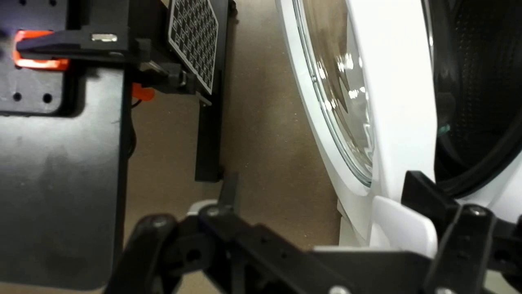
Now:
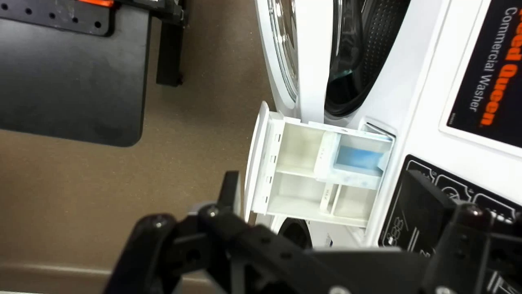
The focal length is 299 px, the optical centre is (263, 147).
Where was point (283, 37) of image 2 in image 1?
[332, 103]
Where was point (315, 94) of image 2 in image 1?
[417, 162]
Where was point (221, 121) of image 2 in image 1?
[271, 217]
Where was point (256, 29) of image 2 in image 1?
[301, 109]
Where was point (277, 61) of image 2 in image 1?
[330, 136]
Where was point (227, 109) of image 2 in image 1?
[277, 202]
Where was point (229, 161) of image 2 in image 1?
hidden
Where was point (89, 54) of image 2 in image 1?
[41, 144]
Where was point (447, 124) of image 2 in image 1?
out of view
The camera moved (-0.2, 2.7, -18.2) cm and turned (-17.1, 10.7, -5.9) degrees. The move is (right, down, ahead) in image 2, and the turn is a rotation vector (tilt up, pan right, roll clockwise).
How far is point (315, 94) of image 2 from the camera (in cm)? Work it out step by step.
In image 1: (417, 162)
Lens distortion: small
With the camera's turn undone = (417, 162) rotated by (17.1, -10.7, 5.9) degrees = (356, 86)
Shift in x = 356 − 315 = 41 px
Pixels from centre = 356 − 263 = 93 px
Depth = (focal length × move right − pixels from centre × move ahead) / shift = (299 × (-0.2) − 93 × (-18.2)) / 41 = (-59.8 − (-1692.6)) / 41 = 1632.8 / 41 = 39.8 cm
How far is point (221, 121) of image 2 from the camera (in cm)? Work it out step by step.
In image 1: (271, 217)
Lens distortion: small
With the camera's turn undone = (271, 217) rotated by (17.1, -10.7, 5.9) degrees = (212, 124)
Shift in x = 212 − 221 = -9 px, too small to triangulate
Depth by eye ≈ 112.2 cm
